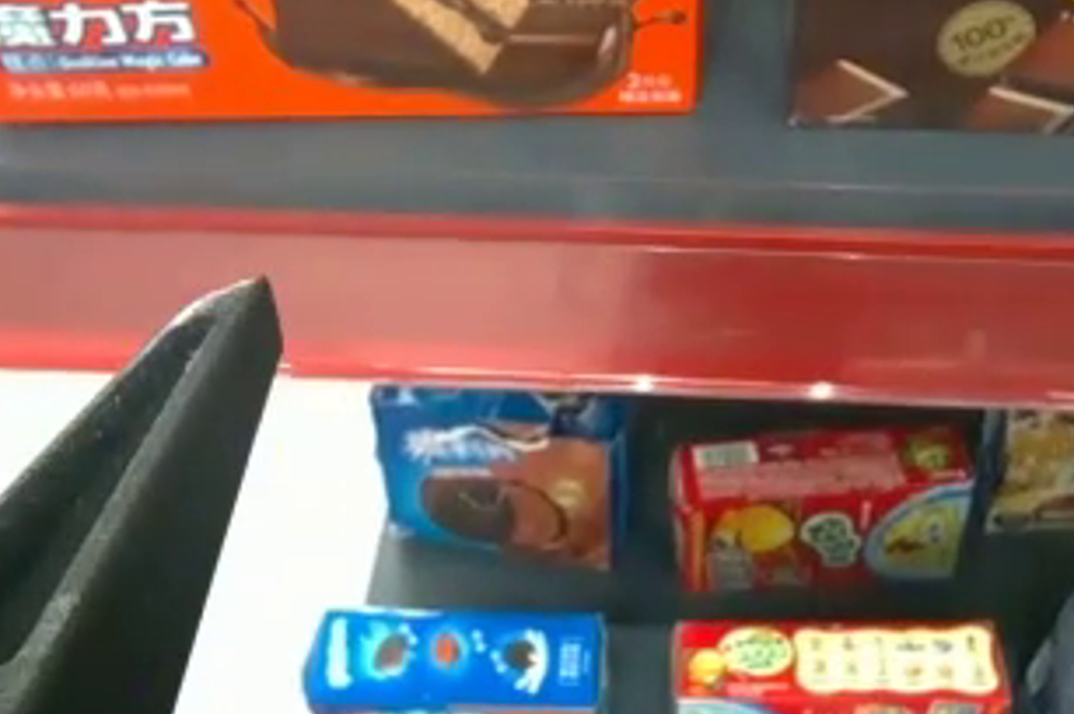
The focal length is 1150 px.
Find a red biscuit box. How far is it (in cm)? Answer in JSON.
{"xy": [816, 698], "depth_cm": 51.1}
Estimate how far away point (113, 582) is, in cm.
8.9
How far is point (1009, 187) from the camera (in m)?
0.240
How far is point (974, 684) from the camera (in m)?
0.506
